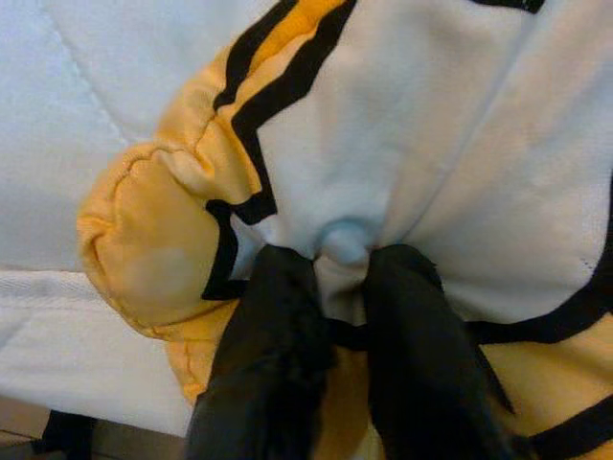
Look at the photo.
Say whether the spot at (505, 209) is located less than 4 in from the camera that shot this. Yes or no?
=> Yes
Need depth of the spot at (178, 339) from the camera. [inches]
=> 3.7 in
For the spot at (17, 356) and the spot at (445, 267), whose distance to the camera is larger?
=> The spot at (17, 356)
What distance is the spot at (523, 75) from the camera at? [inches]
=> 2.6 in
